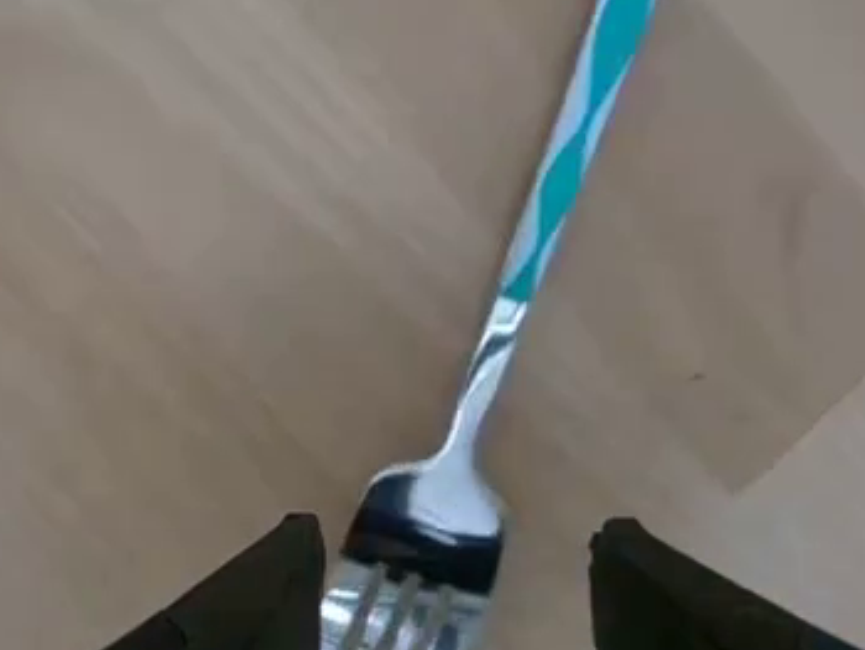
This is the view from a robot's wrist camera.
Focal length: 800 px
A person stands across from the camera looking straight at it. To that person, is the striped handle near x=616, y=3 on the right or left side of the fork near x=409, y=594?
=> left
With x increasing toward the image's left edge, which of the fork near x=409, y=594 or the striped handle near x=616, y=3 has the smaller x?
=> the striped handle
